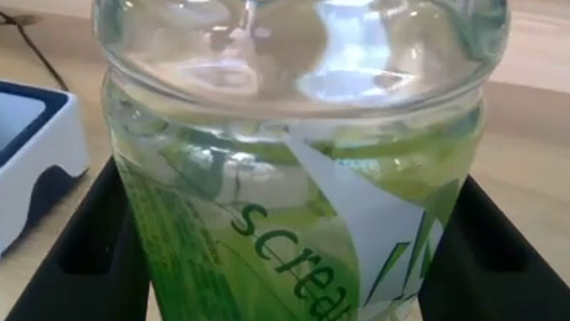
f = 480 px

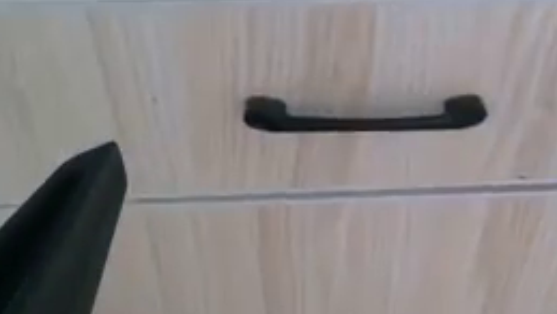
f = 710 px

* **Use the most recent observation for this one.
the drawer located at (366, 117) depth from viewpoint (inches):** 15.7
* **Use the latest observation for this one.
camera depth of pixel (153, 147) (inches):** 16.1
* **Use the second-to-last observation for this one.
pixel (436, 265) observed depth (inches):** 3.8
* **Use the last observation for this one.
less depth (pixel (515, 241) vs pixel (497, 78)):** pixel (497, 78)
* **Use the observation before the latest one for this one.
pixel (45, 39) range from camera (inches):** 22.6
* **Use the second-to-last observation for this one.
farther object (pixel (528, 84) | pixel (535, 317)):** pixel (528, 84)
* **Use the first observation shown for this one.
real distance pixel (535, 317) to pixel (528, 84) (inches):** 22.3
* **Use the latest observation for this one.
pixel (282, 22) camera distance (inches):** 13.9
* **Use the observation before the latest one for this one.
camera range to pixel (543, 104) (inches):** 21.4
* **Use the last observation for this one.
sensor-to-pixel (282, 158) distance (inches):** 16.6
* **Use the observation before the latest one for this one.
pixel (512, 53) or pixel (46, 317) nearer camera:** pixel (46, 317)
